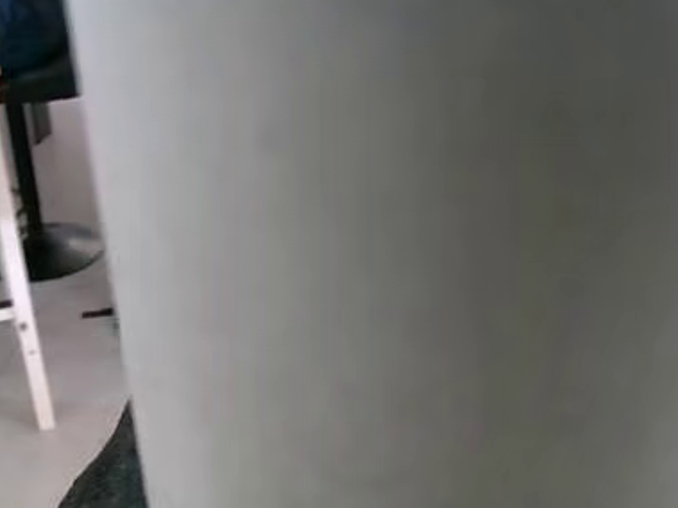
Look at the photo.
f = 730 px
estimated depth of the surface at 453,440	2.0 in
camera depth of the surface at 394,172	1.8 in
3D dist the surface at 185,330 to the surface at 503,328	0.9 in
viewer distance to the surface at 503,328	1.9 in
distance from the surface at 310,333 to the surface at 235,31	0.8 in
the surface at 235,31 camera depth	1.7 in
